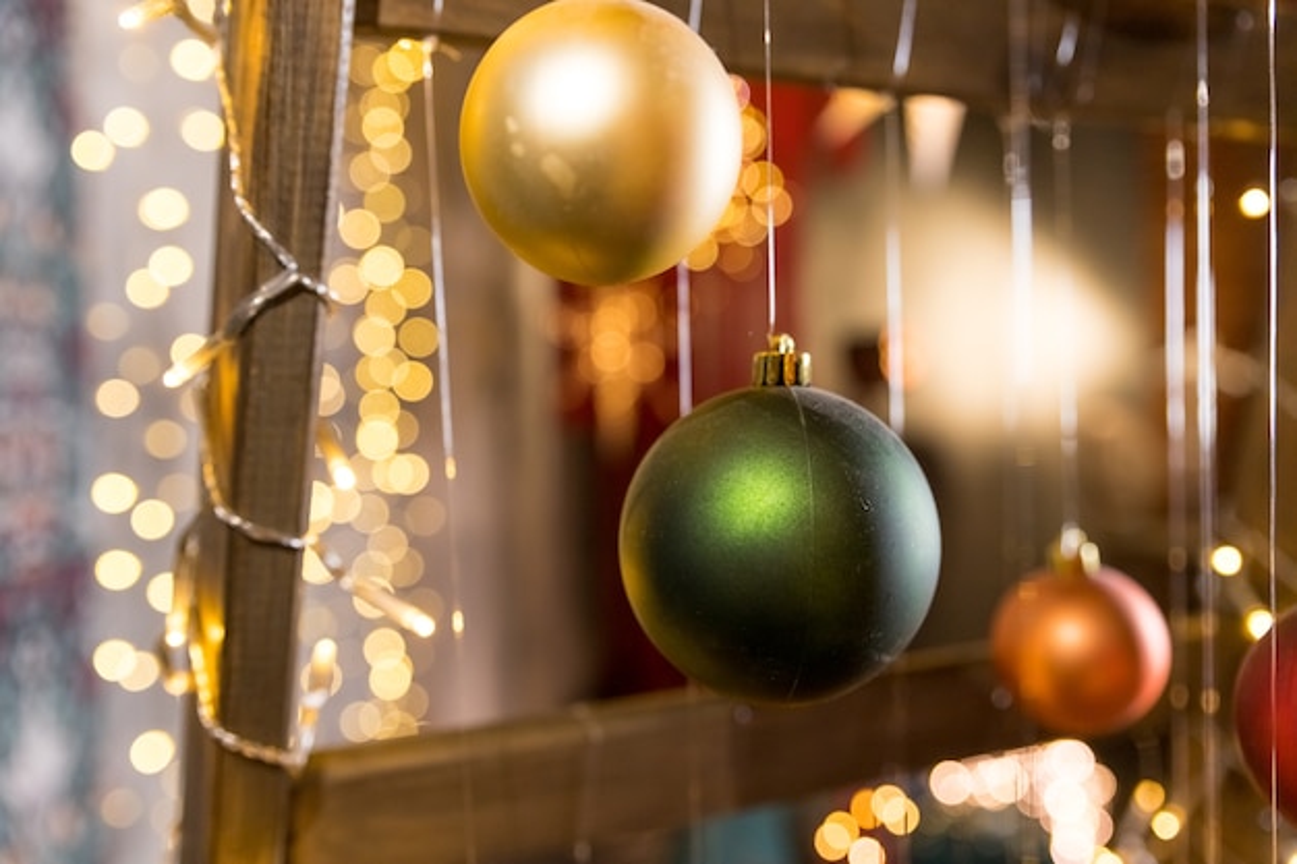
4cm: is the red christmas ball at column 1082, row 649 wider than that? True or false?
True

How wide should I open the fingers to get around the blurred christmas ornament at column 782, row 539, in centimeters?
7.8cm

How far into the scene is the blurred christmas ornament at column 782, row 539, counting from the camera, in centimeters?
50.1cm

